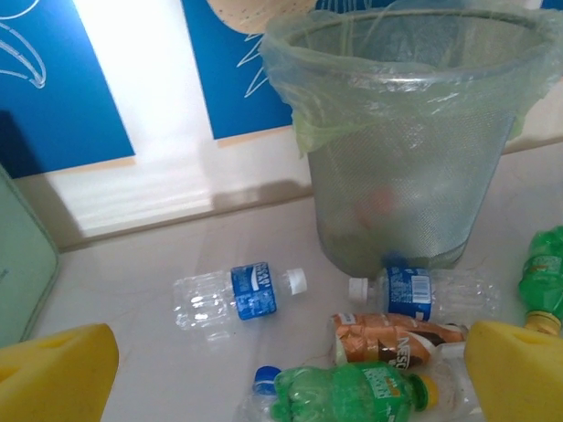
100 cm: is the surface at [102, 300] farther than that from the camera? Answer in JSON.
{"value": false}

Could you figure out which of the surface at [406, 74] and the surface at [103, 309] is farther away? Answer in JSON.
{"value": "surface at [103, 309]"}

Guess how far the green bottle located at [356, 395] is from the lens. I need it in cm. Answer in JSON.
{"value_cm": 28.8}

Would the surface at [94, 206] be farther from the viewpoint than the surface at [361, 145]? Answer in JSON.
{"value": true}

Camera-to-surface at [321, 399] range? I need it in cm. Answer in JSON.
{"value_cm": 28.2}

